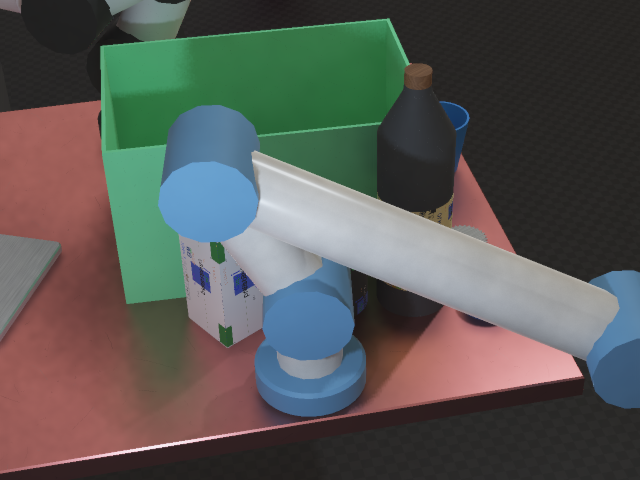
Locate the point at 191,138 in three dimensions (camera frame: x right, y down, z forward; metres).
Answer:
(-0.123, -0.097, 1.128)

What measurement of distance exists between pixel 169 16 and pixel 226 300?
18.42 inches

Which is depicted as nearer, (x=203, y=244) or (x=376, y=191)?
(x=203, y=244)

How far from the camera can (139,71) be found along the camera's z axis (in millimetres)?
1545

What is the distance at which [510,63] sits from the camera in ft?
10.730

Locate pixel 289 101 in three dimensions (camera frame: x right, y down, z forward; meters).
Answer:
(-0.042, -0.189, 1.607)

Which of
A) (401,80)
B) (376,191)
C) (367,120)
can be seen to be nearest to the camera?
(376,191)

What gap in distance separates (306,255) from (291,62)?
44.5 cm

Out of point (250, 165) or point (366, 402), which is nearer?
point (250, 165)

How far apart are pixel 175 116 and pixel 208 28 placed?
195.5 centimetres

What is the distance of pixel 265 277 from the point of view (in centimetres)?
119.7

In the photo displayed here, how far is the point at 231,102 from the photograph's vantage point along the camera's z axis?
1.594m

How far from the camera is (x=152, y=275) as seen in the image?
4.681 feet

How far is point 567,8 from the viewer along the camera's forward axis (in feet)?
11.587

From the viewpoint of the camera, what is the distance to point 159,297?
1.449m

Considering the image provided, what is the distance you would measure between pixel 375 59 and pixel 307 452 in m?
0.838

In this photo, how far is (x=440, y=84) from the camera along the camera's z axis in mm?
3188

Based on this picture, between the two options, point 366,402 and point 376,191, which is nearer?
point 366,402

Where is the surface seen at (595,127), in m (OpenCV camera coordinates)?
(0.700, -0.286, 2.992)

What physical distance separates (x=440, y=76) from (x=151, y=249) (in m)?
1.950

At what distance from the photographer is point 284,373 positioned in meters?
1.291

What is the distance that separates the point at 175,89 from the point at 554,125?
1642 mm

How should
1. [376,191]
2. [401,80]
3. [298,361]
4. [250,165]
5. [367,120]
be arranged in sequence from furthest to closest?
[367,120], [401,80], [376,191], [298,361], [250,165]
